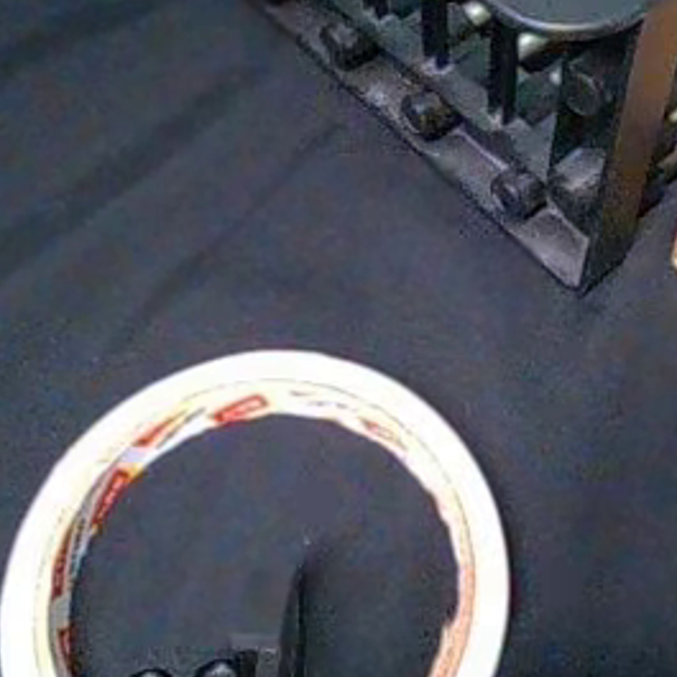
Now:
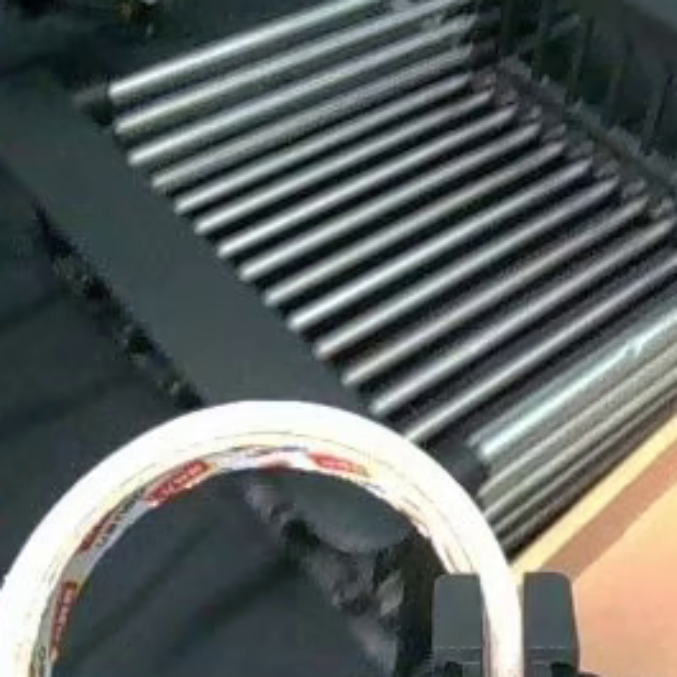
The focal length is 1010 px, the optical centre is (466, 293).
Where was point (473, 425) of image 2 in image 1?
[648, 2]
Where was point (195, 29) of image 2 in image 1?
out of view
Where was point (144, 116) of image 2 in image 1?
out of view
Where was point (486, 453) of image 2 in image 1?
out of view
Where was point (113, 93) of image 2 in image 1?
out of view
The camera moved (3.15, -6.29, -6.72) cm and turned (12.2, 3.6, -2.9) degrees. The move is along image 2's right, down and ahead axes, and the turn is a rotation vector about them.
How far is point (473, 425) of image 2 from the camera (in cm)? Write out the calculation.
Same point in image 1: (648, 2)
Lens distortion: small
With the camera's turn undone = (648, 2) rotated by (-12.2, -3.6, 2.9) degrees = (586, 234)
Disparity in y = 234 - 425 = -191 px
Pixels from centre = 234 - 293 = -59 px
Depth = (focal length · move down - pixels from centre · move ahead) / disparity = (1010 · (-6.29) - (-59) · (-6.72)) / (-191) = (-6352.9 - 396.48) / (-191) = -6749.38 / (-191) = 35.3 cm
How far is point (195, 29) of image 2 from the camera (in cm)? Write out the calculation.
Same point in image 1: out of view, so can't triangulate
Depth by eye ≈ 52.8 cm
